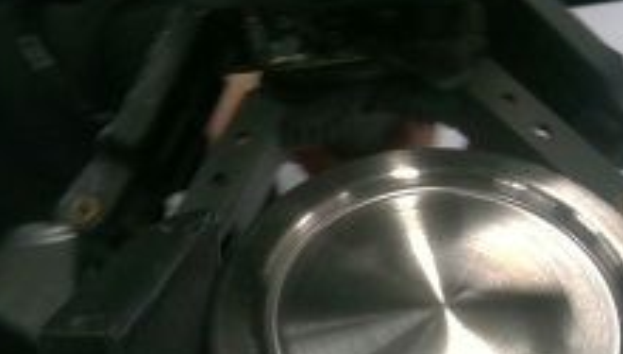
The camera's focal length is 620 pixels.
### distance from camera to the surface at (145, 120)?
125 mm

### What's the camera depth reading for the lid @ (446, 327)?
81 mm

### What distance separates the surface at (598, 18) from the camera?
471 mm

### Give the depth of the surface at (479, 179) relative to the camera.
95 mm

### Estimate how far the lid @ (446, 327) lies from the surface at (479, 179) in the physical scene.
26 mm

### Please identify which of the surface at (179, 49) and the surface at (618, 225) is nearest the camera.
the surface at (618, 225)

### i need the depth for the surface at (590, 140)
136 mm

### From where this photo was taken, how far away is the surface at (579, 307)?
80 mm

